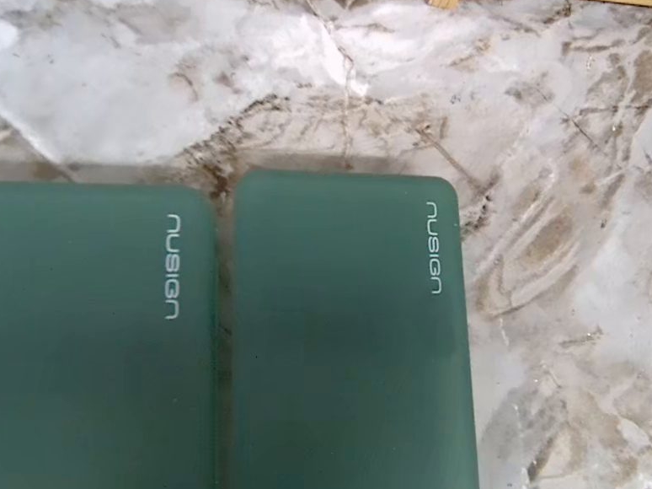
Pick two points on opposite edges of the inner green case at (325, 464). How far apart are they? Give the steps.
Real span ≈ 6.7 cm
Opposite edges: (229, 466), (476, 463)
Apparent span = √((476 − 229)² + (466 − 463)²) = 247 px
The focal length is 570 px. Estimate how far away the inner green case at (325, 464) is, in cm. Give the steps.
Depth = focal length × real span / apparent span = 570 × 6.7 / 247 = 15.5 cm
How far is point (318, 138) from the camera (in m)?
0.196
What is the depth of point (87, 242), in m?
0.146
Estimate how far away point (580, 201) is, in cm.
21.8
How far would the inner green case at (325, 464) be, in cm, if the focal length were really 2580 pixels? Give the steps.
Depth = focal length × real span / apparent span = 2580 × 6.7 / 247 = 70.0 cm
